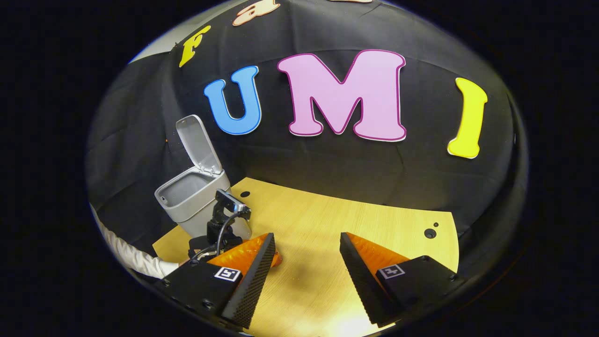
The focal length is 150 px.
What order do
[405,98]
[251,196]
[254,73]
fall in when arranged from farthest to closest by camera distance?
[251,196] > [254,73] > [405,98]

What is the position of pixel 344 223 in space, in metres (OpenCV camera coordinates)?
(0.161, 0.213, 0.508)

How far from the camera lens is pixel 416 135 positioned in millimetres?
314

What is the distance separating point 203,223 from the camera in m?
0.305

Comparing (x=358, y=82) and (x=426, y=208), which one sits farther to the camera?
(x=426, y=208)

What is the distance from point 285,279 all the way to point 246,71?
2.530ft

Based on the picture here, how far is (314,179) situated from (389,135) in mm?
344

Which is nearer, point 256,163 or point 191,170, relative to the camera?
point 191,170

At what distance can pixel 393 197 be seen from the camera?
0.490 m

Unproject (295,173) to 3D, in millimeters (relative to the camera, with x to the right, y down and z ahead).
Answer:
(-26, 4, 622)

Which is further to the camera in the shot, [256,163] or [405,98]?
[256,163]

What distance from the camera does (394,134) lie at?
0.343 metres

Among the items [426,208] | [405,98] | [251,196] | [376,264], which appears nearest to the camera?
[376,264]

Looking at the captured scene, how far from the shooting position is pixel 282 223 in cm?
54.0

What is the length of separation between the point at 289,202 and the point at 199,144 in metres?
0.448

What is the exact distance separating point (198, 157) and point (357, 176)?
544mm

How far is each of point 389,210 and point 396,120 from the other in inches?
16.16

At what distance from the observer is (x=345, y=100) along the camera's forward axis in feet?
1.133

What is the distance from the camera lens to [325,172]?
549 mm

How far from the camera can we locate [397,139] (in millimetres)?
349

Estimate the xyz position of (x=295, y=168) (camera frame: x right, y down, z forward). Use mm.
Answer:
(-21, -19, 598)

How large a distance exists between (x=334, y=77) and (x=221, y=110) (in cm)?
48.1

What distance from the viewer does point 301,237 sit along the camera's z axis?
0.470 metres
